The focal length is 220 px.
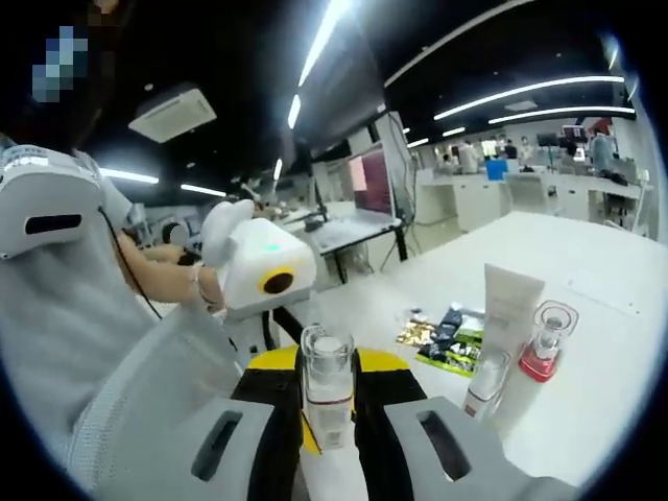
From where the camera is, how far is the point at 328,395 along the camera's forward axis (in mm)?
96

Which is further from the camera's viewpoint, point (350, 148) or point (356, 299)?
point (350, 148)

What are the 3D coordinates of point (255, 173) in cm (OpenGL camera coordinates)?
(-151.9, 158.7, -412.3)

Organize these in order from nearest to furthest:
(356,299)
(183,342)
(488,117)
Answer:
(183,342), (356,299), (488,117)

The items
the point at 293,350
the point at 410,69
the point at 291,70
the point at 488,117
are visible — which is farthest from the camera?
the point at 488,117

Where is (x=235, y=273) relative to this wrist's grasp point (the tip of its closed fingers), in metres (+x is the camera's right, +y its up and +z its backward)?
(-0.074, 0.041, -0.009)

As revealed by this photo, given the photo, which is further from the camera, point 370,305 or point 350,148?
point 350,148

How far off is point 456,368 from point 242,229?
0.325 meters

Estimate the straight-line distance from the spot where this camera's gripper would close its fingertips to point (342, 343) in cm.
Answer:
1.5

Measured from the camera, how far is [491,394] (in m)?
0.121

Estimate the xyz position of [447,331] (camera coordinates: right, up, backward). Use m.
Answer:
(0.205, -0.139, -0.332)

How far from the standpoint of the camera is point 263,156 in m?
4.009

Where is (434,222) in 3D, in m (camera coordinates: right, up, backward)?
(1.803, 0.504, -3.507)

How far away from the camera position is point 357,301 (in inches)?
21.17

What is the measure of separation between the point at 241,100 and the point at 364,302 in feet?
10.231

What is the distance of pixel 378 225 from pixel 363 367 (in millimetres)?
603

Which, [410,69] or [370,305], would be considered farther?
[410,69]

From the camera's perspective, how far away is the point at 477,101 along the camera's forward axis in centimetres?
325.7

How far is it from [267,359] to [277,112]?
367.0 cm

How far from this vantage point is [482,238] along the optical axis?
658 millimetres

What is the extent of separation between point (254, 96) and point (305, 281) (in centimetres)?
319.3

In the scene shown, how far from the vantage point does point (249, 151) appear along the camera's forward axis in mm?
3982

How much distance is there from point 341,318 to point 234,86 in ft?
9.500

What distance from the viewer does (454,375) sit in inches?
9.58

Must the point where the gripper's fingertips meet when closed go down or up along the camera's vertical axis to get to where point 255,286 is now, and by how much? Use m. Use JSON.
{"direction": "up", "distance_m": 0.032}

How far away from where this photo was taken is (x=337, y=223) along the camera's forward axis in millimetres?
869

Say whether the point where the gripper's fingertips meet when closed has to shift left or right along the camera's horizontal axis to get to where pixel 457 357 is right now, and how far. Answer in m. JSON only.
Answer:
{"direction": "right", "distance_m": 0.182}
